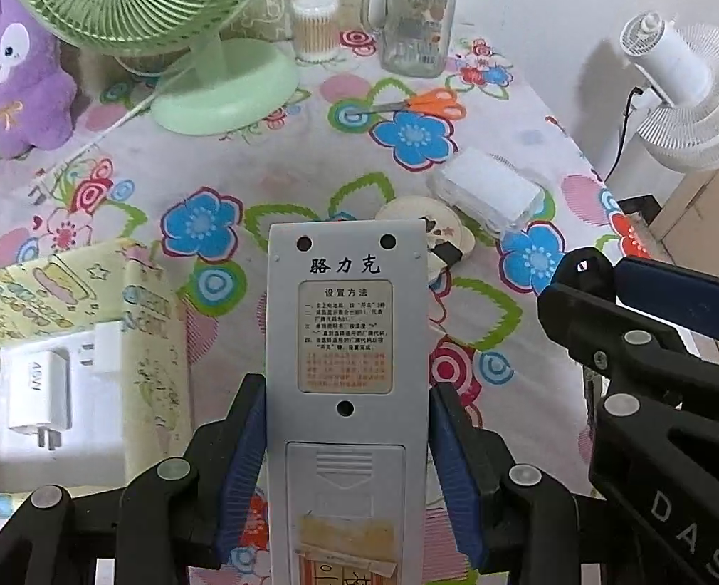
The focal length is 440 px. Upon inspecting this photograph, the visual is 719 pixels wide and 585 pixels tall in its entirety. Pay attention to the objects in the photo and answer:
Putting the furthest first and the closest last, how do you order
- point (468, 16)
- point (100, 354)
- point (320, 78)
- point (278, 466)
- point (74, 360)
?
point (468, 16) → point (320, 78) → point (74, 360) → point (100, 354) → point (278, 466)

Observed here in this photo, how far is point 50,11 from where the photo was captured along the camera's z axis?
0.218 meters

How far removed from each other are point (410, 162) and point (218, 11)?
0.218m

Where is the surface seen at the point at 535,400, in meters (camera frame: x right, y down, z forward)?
(0.125, 0.078, 0.288)

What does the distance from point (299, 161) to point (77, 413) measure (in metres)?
0.288

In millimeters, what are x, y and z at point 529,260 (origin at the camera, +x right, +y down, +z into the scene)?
(141, -26, 343)

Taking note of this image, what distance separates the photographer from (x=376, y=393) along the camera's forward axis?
0.361ft

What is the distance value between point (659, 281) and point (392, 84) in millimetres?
407

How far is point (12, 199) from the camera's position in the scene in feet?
1.215

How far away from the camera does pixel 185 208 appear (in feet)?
1.187

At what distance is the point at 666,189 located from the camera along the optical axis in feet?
3.831

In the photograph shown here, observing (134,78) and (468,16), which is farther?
(468,16)

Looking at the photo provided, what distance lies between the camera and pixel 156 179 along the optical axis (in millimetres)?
380

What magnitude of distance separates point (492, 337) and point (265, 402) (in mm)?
234

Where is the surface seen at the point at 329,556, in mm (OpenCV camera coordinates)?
(-7, 72, 103)

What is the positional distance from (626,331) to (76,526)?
130 millimetres

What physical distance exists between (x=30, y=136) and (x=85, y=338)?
0.959 feet

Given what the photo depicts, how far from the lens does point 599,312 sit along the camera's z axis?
106mm

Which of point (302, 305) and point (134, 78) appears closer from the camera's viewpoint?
point (302, 305)

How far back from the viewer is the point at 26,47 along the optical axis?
1.021 ft

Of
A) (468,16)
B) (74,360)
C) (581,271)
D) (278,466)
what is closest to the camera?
(278,466)

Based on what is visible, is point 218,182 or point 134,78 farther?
point 134,78

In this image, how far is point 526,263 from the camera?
1.119ft
